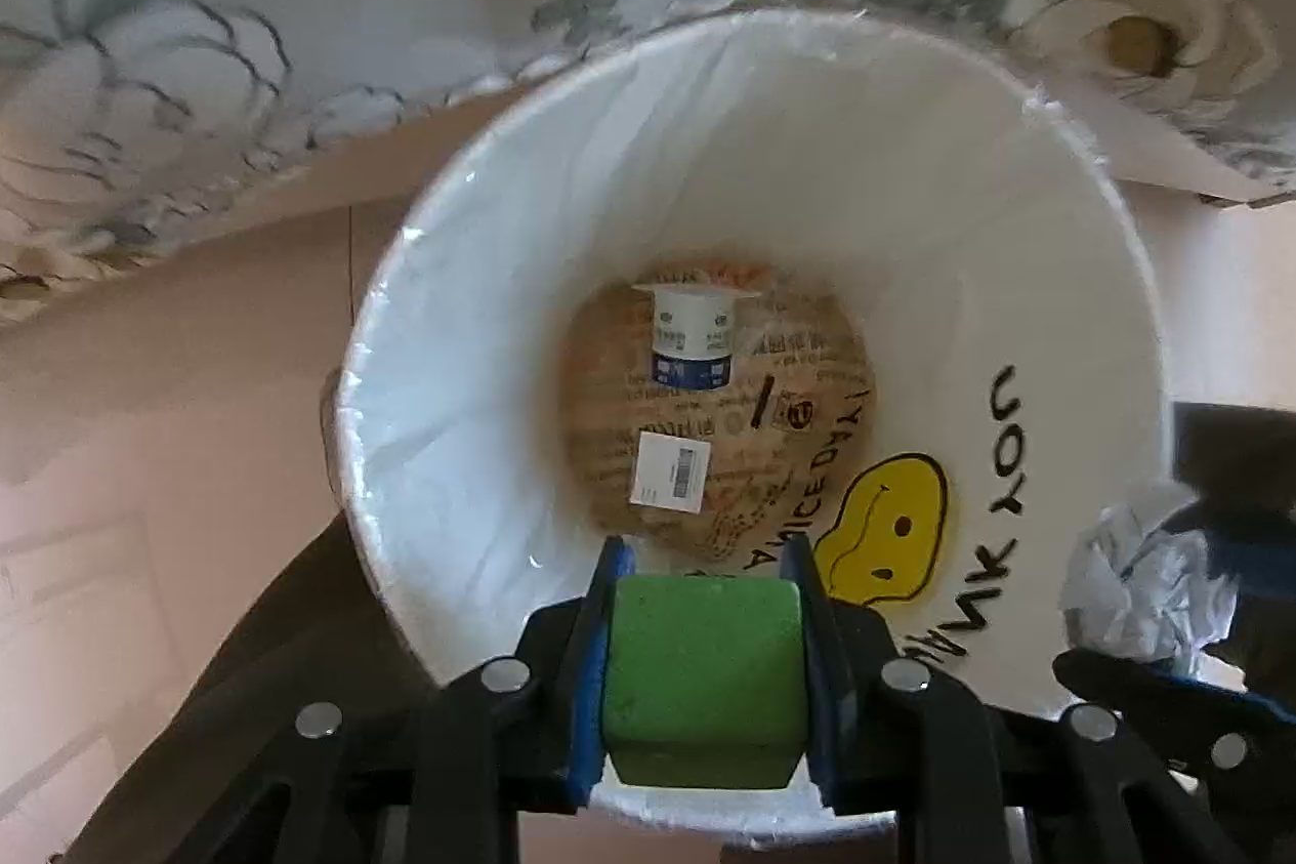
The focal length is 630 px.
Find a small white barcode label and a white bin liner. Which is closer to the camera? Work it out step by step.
Small white barcode label: at (673, 464), depth ≈ 36.9 cm
White bin liner: at (872, 159), depth ≈ 22.0 cm
Compare the depths: 22.0 < 36.9
Closer: white bin liner
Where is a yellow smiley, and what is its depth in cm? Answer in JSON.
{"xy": [878, 552], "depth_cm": 29.8}
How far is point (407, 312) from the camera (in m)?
0.155
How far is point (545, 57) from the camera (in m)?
0.128
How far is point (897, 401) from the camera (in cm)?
34.0
